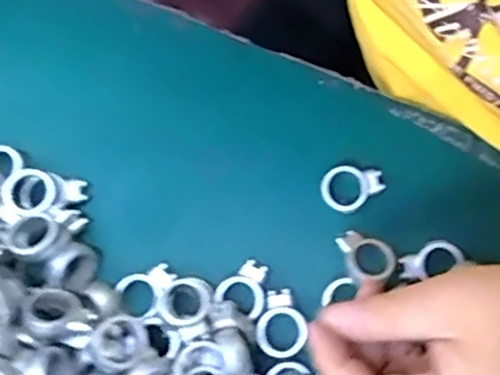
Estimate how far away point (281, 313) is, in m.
0.322
